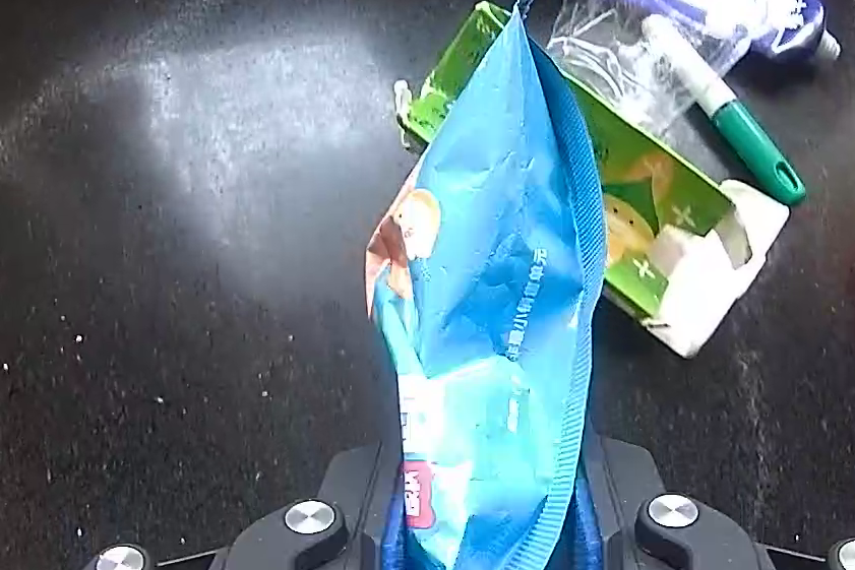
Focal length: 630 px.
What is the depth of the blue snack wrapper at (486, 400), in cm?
9.9
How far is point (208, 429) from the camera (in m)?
0.174
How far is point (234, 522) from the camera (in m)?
0.163
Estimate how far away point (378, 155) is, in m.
0.219
